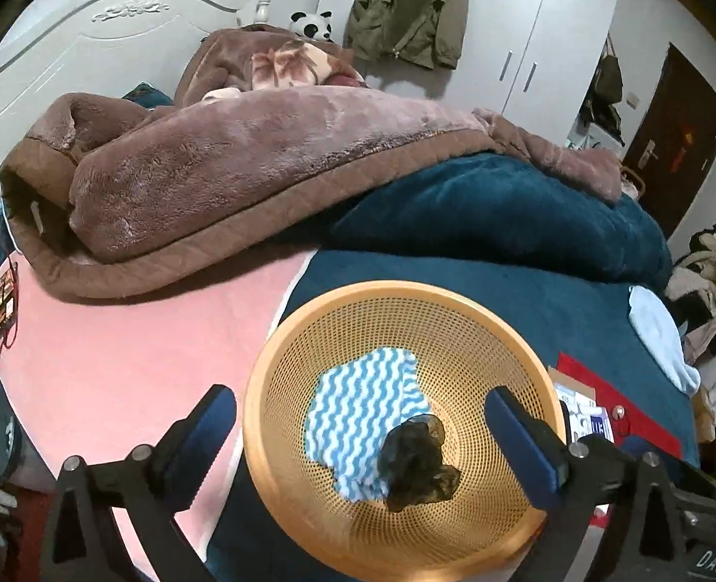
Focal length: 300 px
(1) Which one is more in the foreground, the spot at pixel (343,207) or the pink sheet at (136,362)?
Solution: I'd say the pink sheet at (136,362).
